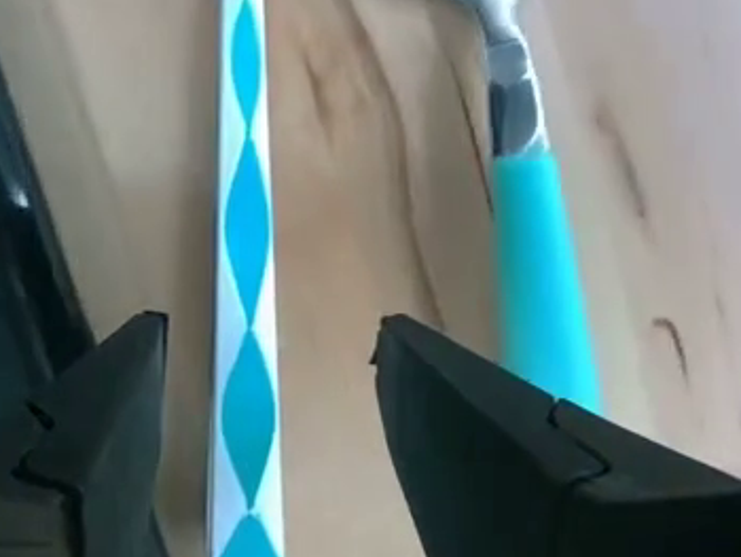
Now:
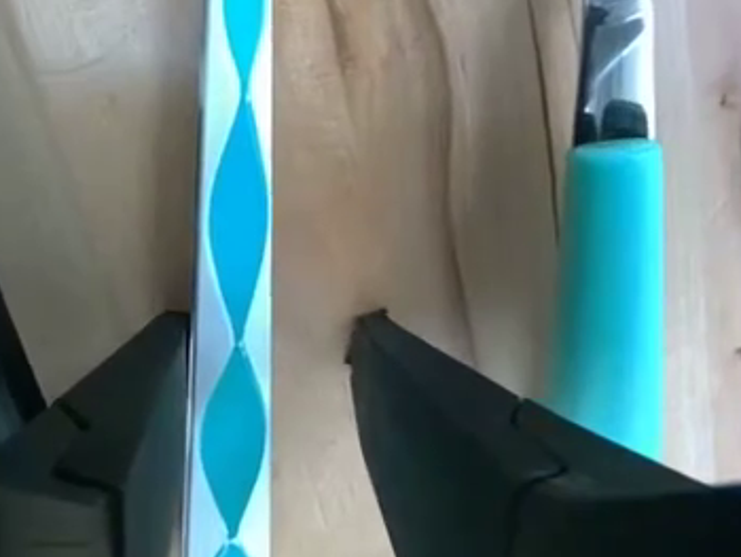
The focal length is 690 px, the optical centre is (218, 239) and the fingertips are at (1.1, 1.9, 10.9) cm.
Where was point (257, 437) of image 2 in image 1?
[268, 420]
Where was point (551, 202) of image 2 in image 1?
[487, 206]
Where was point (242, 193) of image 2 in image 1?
[250, 210]
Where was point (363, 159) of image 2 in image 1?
[341, 181]
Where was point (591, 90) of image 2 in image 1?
[501, 121]
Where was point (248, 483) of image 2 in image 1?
[262, 458]
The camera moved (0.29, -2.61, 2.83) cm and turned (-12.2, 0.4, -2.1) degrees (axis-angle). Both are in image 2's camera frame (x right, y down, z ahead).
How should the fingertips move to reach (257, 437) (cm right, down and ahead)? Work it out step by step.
Match in image 1: (268, 420)
Lens distortion: small
Corrected for the turn = (268, 420) rotated by (12.2, -0.4, 2.1) degrees = (258, 271)
Parallax in y = 271 - 437 = -166 px
Pixels from centre = 271 - 239 = 32 px
Depth = (focal length · move down - pixels from centre · move ahead) / parallax = (690 · (-2.61) - 32 · 2.83) / (-166) = (-1800.9 - 90.56) / (-166) = -1891.46 / (-166) = 11.4 cm
Right of the camera = (x - centre x) · depth / focal length = (257 - 218) · 11.4 / 690 = 0.6 cm
Down from the camera = (y - centre y) · depth / focal length = (437 - 239) · 11.4 / 690 = 3.3 cm
From the fingertips = (right, down, depth) - fingertips = (0.6, 3.3, 11.4) - (1.1, 1.9, 10.9) = (-0.5, 1.4, 0.5) cm
Would closing now pinch that exact spot? maybe
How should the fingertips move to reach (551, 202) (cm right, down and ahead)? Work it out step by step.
Match in image 1: (487, 206)
Lens distortion: small
Corrected for the turn = (487, 206) rotated by (12.2, -0.4, 2.1) degrees = (494, 66)
Parallax in y = 66 - 202 = -136 px
Pixels from centre = 66 - 239 = -173 px
Depth = (focal length · move down - pixels from centre · move ahead) / parallax = (690 · (-2.61) - (-173) · 2.83) / (-136) = (-1800.9 - (-489.59)) / (-136) = -1311.31 / (-136) = 9.6 cm
Right of the camera = (x - centre x) · depth / focal length = (551 - 218) · 9.6 / 690 = 4.6 cm
Down from the camera = (y - centre y) · depth / focal length = (202 - 239) · 9.6 / 690 = -0.5 cm
From the fingertips = (right, down, depth) - fingertips = (4.6, -0.5, 9.6) - (1.1, 1.9, 10.9) = (3.5, -2.4, -1.3) cm
Would closing now pinch that exact spot? no
